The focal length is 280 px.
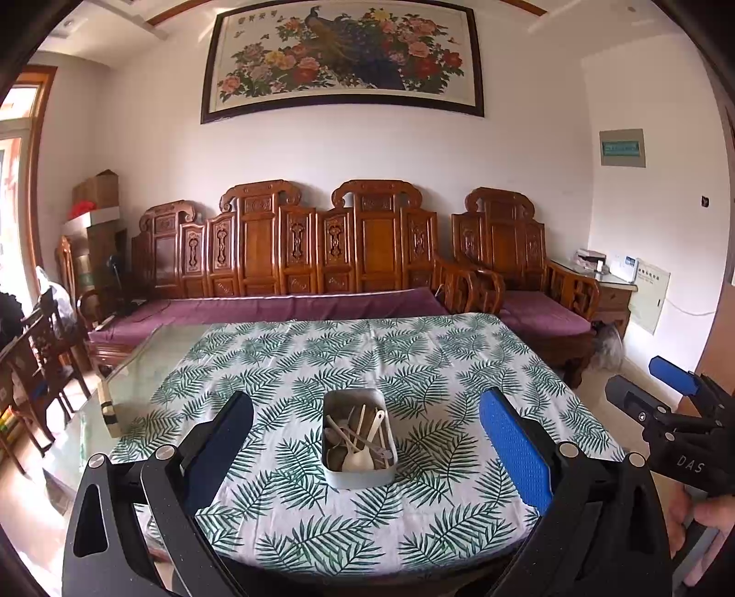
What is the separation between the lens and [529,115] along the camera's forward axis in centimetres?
137.7

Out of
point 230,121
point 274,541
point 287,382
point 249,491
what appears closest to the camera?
point 274,541

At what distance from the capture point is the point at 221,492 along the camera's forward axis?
0.37 m

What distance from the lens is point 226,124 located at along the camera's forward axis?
52.51 inches

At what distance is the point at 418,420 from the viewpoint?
55.9 cm

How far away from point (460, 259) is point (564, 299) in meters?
0.72

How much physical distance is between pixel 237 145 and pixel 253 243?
25.90 inches

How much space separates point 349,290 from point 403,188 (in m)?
0.68

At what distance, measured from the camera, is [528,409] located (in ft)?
1.83

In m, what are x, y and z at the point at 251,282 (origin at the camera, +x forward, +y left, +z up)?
(1.598, 0.693, 0.181)

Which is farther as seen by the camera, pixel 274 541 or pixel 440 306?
pixel 440 306

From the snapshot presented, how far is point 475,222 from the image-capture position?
160.5 centimetres

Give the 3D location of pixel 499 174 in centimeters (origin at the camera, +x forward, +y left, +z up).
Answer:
(154.5, -86.2, 90.5)

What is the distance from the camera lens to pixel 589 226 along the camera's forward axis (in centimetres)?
167.1

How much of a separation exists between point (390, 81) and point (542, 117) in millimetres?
1129

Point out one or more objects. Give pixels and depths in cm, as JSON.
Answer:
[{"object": "grey rectangular bin", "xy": [357, 478], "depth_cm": 39.1}, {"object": "leaf-print tablecloth", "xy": [377, 353], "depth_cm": 80.8}]

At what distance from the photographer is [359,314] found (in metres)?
1.31
